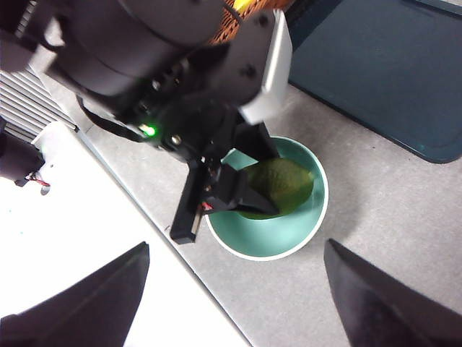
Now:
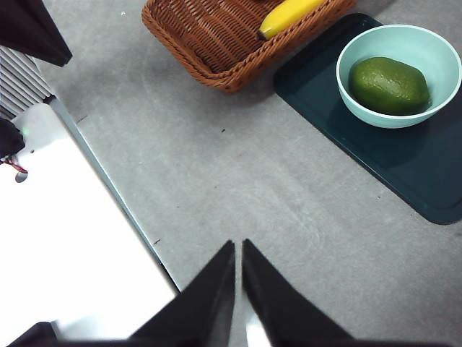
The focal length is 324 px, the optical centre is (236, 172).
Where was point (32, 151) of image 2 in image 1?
[51, 165]
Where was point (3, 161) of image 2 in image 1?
[29, 179]
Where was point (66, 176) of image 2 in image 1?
[82, 182]
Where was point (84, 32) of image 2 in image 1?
hidden
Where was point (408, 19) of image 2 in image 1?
out of view
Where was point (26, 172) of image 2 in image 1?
[49, 185]
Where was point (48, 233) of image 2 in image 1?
[73, 235]
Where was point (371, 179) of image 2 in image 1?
[364, 131]
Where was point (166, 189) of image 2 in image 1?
[169, 177]
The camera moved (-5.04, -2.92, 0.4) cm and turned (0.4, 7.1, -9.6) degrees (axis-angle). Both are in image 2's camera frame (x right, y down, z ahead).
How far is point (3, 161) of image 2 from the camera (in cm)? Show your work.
Match in image 1: (29, 179)
Lens distortion: small
With the camera's turn undone = (29, 179) rotated by (-0.4, -7.1, 9.6) degrees = (-31, 141)
Parallax in x = -31 − 3 = -34 px
Pixels from centre = -31 − 236 = -267 px
Depth = (focal length × move right − pixels from centre × move ahead) / parallax = (324 × (-5.04) − (-267) × 0.4) / (-34) = (-1632.96 − (-106.8)) / (-34) = -1526.16 / (-34) = 44.9 cm
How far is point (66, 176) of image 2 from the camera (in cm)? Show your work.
Match in image 1: (82, 182)
Lens distortion: small
With the camera's turn undone = (82, 182) rotated by (-0.4, -7.1, 9.6) degrees = (30, 154)
Parallax in x = 30 − 66 = -36 px
Pixels from centre = 30 − 236 = -206 px
Depth = (focal length × move right − pixels from centre × move ahead) / parallax = (324 × (-5.04) − (-206) × 0.4) / (-36) = (-1632.96 − (-82.4)) / (-36) = -1550.56 / (-36) = 43.1 cm
